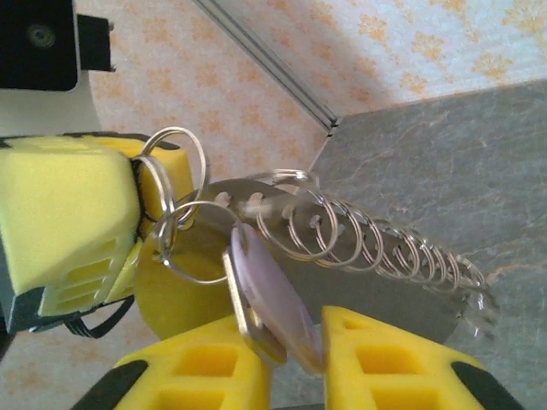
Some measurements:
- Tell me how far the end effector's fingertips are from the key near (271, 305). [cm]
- about 3.2 cm
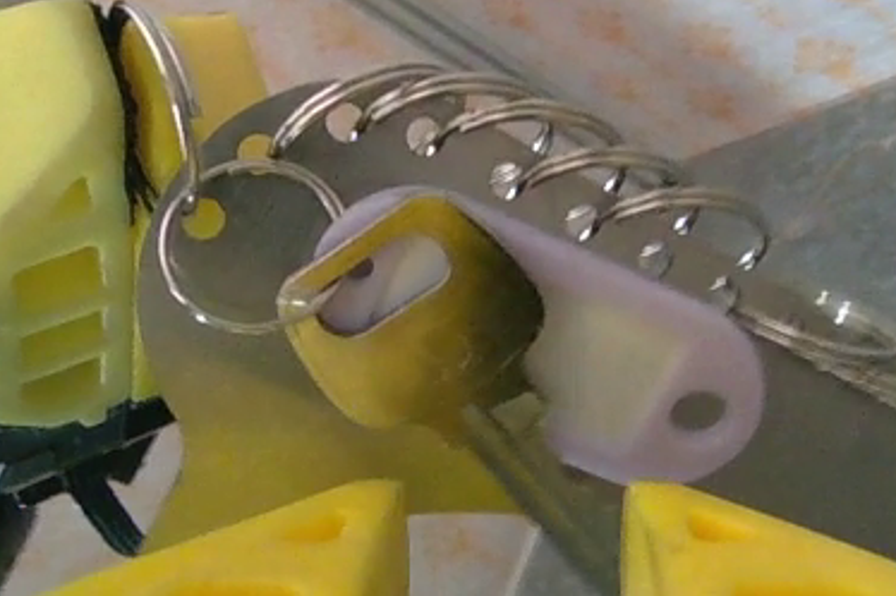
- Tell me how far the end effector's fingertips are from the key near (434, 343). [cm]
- about 2.0 cm
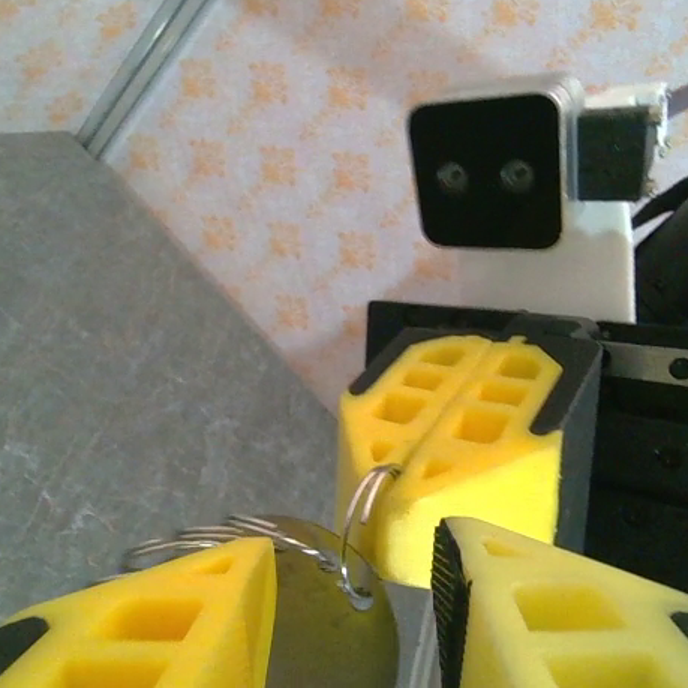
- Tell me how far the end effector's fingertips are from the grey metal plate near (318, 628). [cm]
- about 1.5 cm
